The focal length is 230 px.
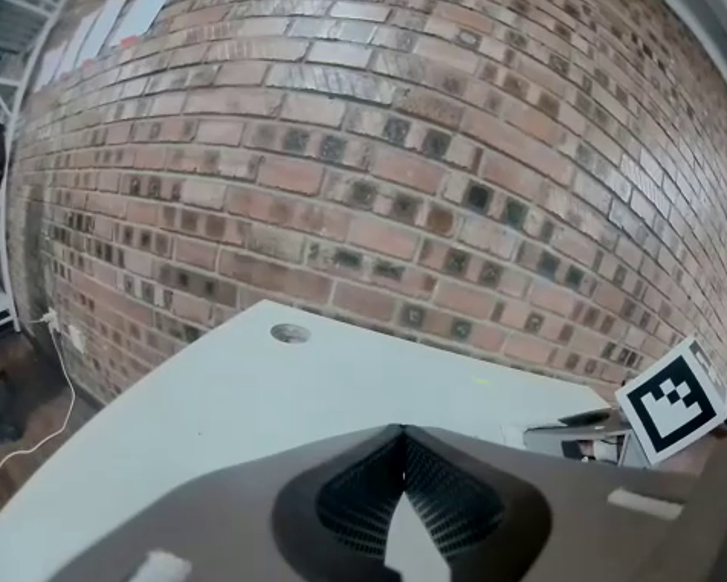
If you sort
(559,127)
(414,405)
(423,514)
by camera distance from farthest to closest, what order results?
(559,127)
(414,405)
(423,514)

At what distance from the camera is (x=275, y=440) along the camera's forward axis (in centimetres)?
16.2

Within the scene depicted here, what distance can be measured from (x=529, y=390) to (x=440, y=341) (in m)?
0.198

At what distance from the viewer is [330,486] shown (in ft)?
0.172

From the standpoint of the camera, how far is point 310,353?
301 mm

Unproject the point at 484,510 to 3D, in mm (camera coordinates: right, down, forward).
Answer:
(31, 61, 41)

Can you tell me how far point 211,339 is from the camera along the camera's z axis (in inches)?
10.42

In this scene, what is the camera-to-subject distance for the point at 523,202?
0.346m

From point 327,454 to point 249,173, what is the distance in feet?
1.507

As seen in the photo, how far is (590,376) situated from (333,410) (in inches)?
25.96

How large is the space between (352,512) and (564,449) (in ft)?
0.718

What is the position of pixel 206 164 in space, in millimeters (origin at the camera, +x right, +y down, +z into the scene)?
(-307, -247, 389)

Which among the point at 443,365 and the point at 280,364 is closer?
the point at 280,364

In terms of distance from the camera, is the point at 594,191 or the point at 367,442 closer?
the point at 367,442

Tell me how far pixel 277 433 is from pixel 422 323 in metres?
0.316

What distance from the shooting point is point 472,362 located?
0.395m

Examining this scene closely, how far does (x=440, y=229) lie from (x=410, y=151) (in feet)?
0.466

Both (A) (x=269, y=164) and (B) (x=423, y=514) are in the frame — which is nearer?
(B) (x=423, y=514)

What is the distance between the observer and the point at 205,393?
18.5 cm

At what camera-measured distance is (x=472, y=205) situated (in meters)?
0.361

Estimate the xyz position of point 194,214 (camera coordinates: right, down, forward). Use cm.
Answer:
(-33.9, -15.6, 41.4)

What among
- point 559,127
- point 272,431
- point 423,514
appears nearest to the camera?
point 423,514

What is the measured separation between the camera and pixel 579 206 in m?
0.329
